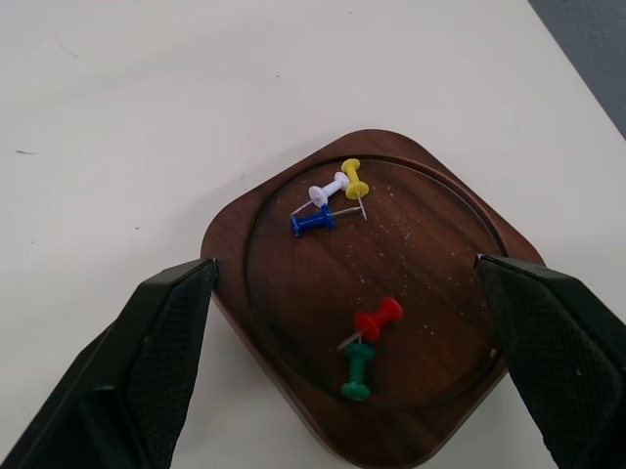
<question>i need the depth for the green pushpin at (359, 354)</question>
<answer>I'd say 104 mm.</answer>
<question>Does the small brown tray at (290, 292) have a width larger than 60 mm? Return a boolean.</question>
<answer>true</answer>
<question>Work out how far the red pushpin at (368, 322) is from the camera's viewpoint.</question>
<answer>Roughly 108 mm from the viewpoint.</answer>
